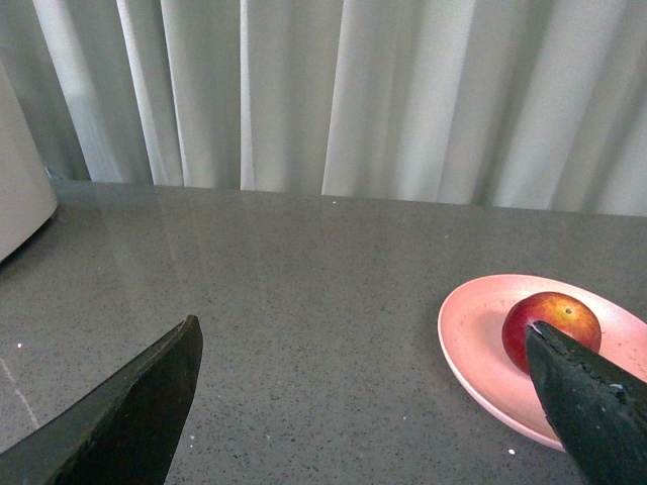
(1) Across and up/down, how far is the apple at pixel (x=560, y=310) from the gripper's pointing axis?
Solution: Right 20.6 centimetres and down 16.0 centimetres.
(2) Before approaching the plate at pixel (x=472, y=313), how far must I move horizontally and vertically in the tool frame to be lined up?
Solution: Right 16.2 centimetres and down 22.4 centimetres.
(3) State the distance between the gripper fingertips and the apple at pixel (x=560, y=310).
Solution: 33.4 centimetres.
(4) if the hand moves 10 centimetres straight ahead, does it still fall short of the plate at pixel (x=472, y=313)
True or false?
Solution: True.
